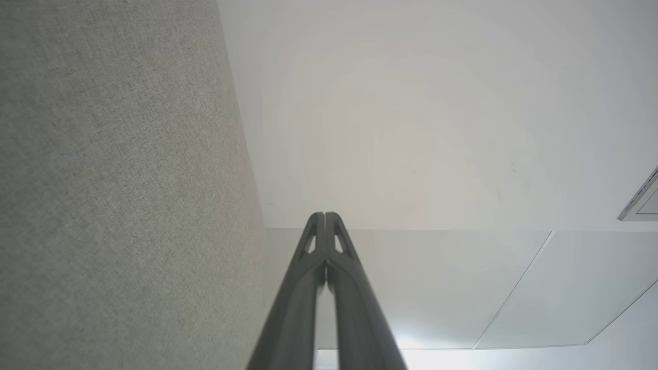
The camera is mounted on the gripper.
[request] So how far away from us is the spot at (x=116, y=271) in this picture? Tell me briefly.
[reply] Close to 5.9 inches.
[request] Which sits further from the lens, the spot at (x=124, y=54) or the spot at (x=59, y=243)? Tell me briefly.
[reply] I'd go with the spot at (x=124, y=54).
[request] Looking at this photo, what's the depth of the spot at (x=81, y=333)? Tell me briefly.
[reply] Roughly 5.0 inches from the viewpoint.
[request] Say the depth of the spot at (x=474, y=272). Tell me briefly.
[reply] Looks like 29.7 inches.
